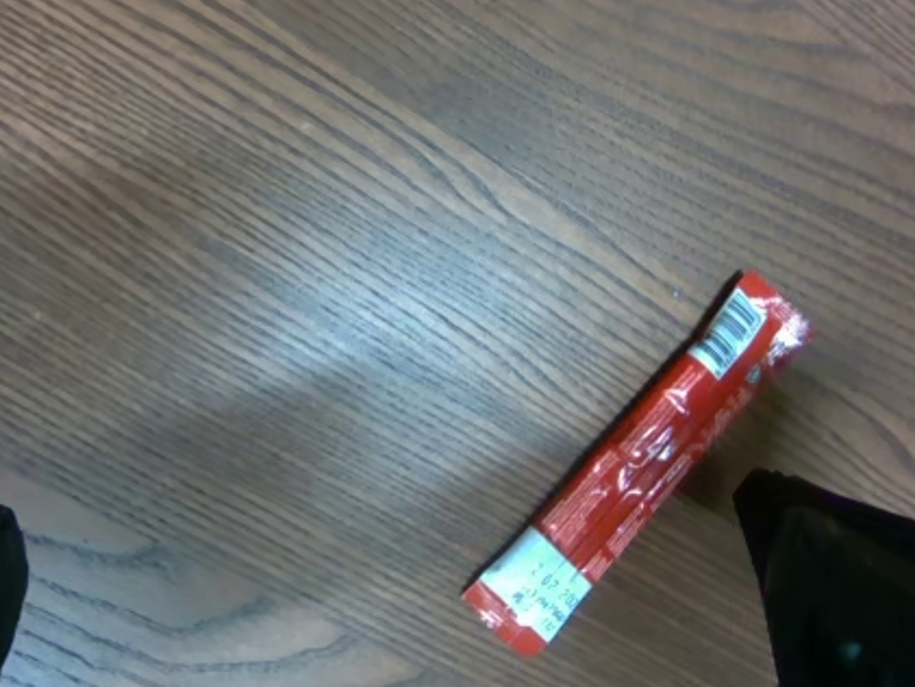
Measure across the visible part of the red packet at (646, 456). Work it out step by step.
Physical size: about 15.8 cm
Edge pixels: (493, 632), (784, 300)
Size in the image = sqrt((784 - 493)^2 + (632 - 300)^2) = 441 px
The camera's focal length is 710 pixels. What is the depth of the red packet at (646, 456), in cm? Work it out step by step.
Distance from the camera = focal length * physical size / size in the image = 710 * 15.8 / 441 = 25.4 cm
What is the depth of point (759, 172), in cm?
26.8
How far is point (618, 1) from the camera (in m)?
0.26
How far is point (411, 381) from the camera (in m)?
0.23
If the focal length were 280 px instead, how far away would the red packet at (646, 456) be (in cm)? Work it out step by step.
Distance from the camera = focal length * physical size / size in the image = 280 * 15.8 / 441 = 10.0 cm
